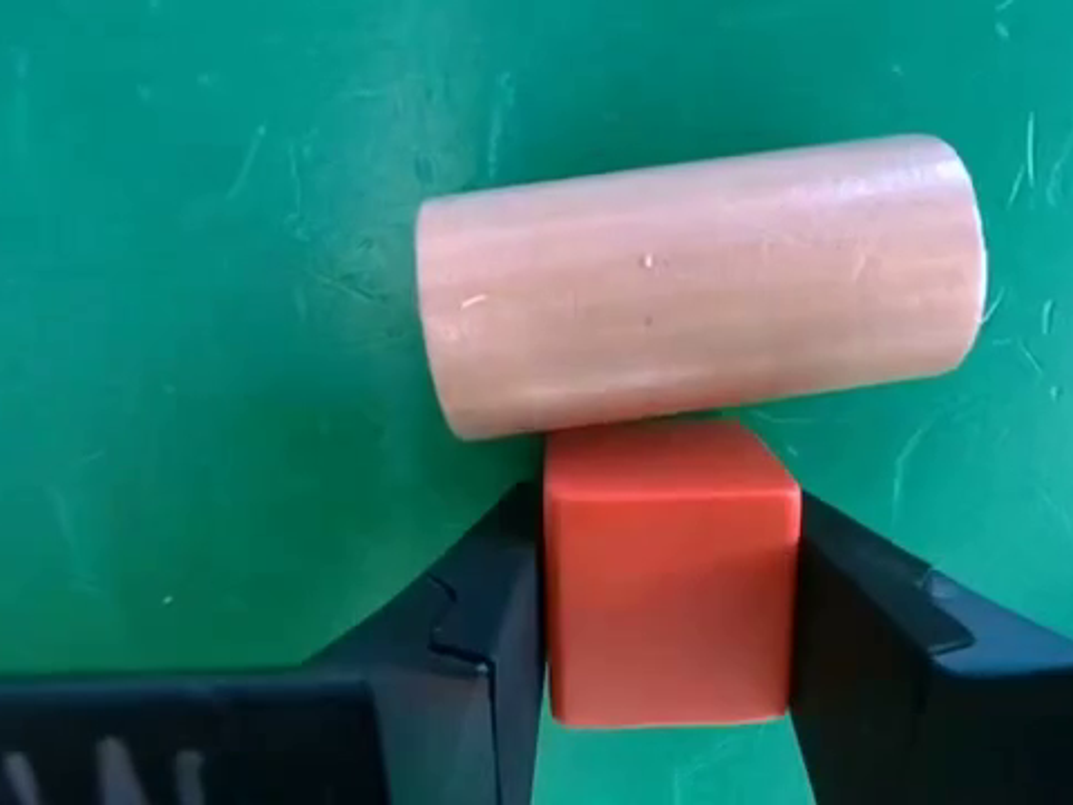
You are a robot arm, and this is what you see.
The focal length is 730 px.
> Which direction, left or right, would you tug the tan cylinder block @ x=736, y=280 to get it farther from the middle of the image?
Right
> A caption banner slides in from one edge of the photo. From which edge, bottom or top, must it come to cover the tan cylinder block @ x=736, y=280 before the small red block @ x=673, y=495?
Top
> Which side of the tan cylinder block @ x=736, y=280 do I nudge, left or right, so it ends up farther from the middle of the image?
Left
